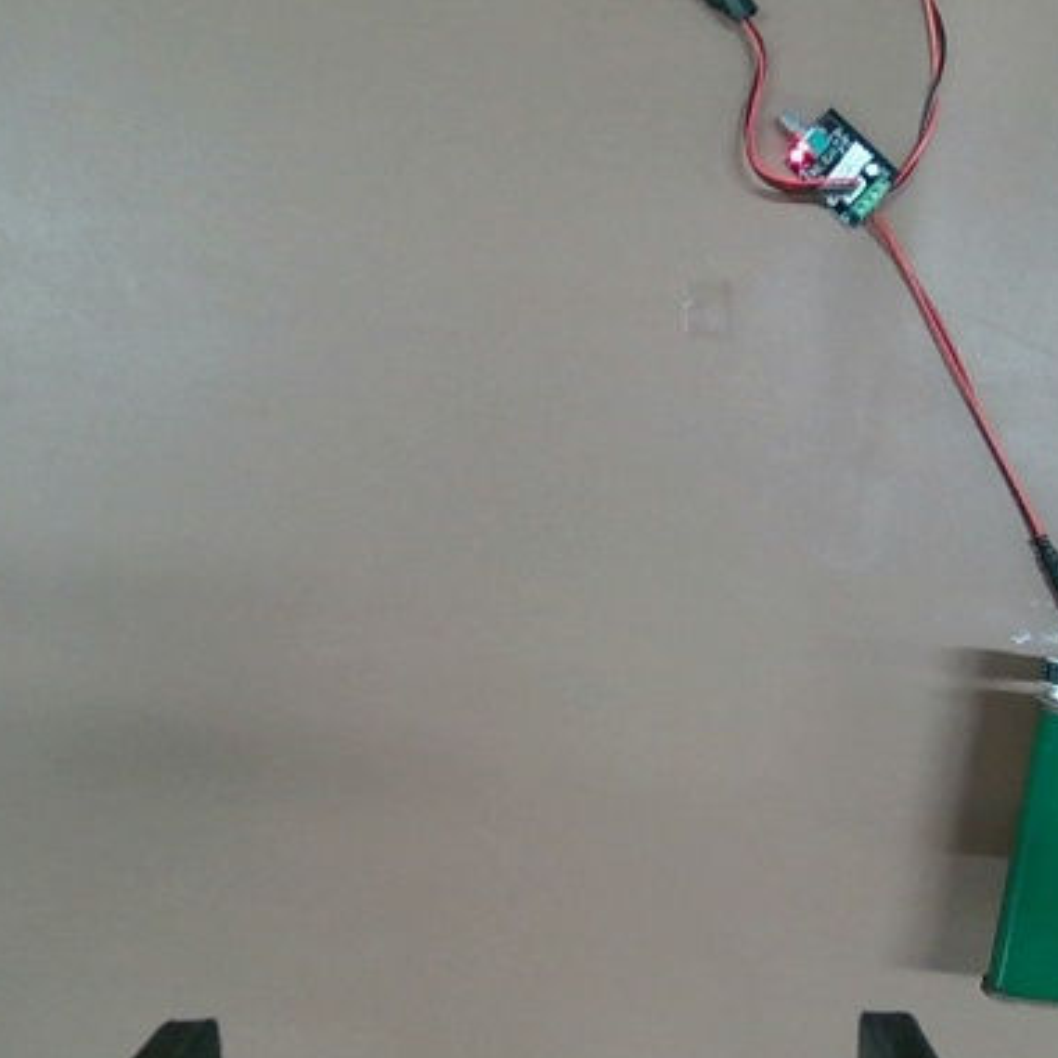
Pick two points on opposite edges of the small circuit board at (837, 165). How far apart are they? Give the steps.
Actual size ≈ 6.4 cm
Edges: (787, 115), (878, 205)
Apparent size = √((878 − 787)² + (205 − 115)²) = 128 px
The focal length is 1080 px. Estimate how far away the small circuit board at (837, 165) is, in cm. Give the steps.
Depth = focal length × actual size ÷ apparent size = 1080 × 6.4 ÷ 128 = 54.0 cm
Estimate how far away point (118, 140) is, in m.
0.533
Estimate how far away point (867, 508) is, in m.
0.575
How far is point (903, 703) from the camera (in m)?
0.594
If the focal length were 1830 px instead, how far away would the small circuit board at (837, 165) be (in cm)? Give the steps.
Depth = focal length × actual size ÷ apparent size = 1830 × 6.4 ÷ 128 = 91.5 cm
